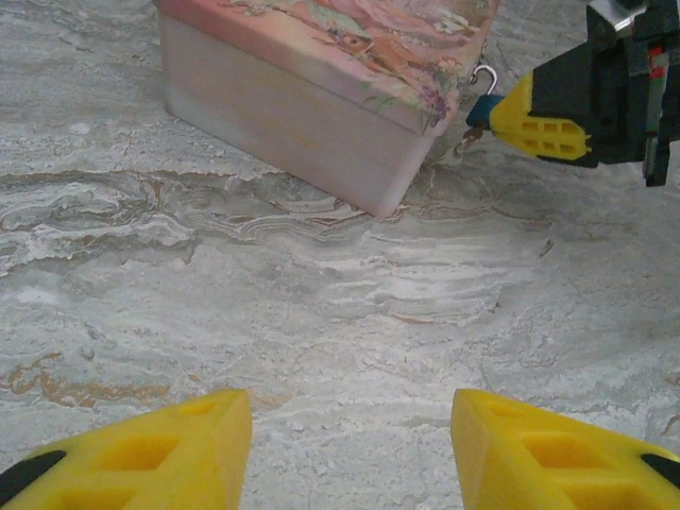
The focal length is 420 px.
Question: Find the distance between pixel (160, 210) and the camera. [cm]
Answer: about 23.6 cm

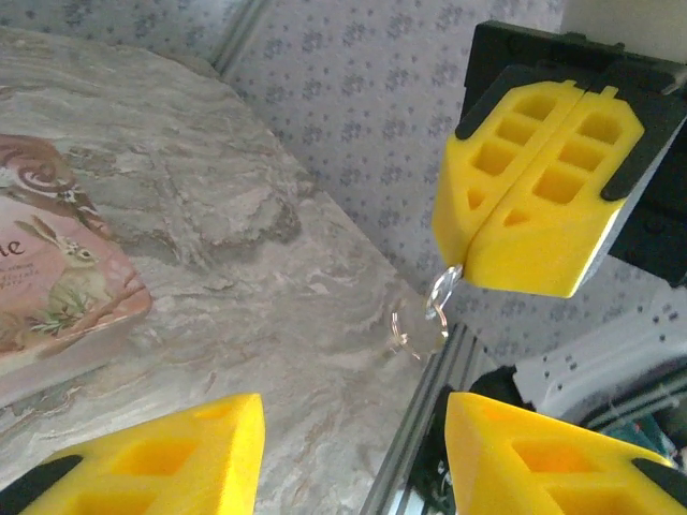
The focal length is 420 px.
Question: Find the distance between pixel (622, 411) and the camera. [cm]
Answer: about 72.6 cm

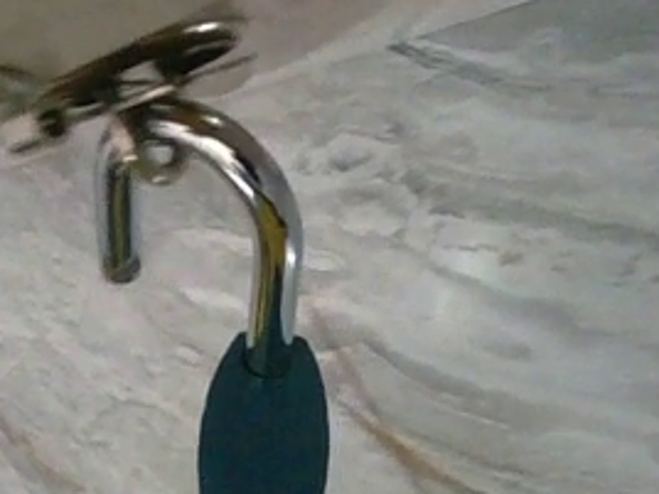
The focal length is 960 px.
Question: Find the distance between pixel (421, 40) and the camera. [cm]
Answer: about 12.6 cm

